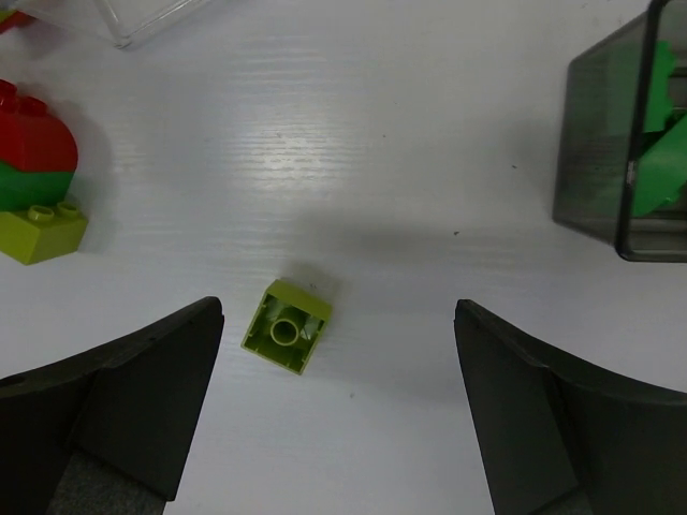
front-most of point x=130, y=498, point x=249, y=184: Point x=130, y=498
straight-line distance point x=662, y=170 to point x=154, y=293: 233 mm
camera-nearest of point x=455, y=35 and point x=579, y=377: Point x=579, y=377
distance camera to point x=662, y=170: 155 mm
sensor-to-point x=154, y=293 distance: 217 mm
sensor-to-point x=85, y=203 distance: 209 mm
